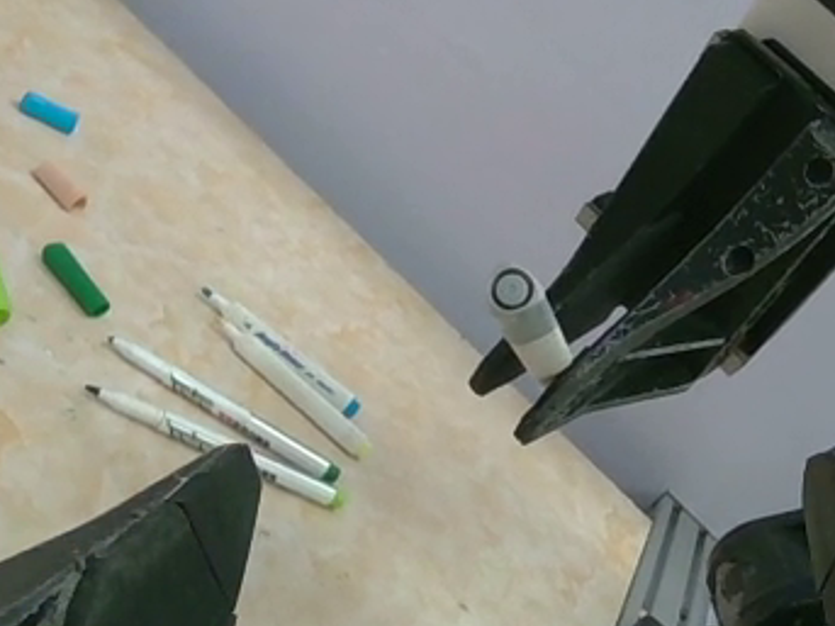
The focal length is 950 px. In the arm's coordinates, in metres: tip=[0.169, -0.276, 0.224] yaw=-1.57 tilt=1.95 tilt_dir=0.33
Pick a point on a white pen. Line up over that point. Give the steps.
White pen: pixel (137, 356)
Spot straight below the gripper: below the picture
Gap right in the picture ≈ -0.088 m
Gap up in the picture ≈ 0.284 m
Picture right, in the arm's axes = (cos(yaw), sin(yaw)) = (cos(-1.57), sin(-1.57)) = (0.001, -1.000)
Picture up, in the arm's axes = (-sin(yaw), cos(yaw)) = (1.000, 0.001)
Move = gap right × picture right + gap up × picture up = -0.088 × (0.001, -1.000) + 0.284 × (1.000, 0.001) = (0.284, 0.088) m
Goal = tip + move = (0.169, -0.276) + (0.284, 0.088) = (0.453, -0.188) m
Distance to move = √(0.284² + 0.088²) = 0.297 m
Lined up before moving (within 0.02 m)? 0.297 ≥ 0.02, so no
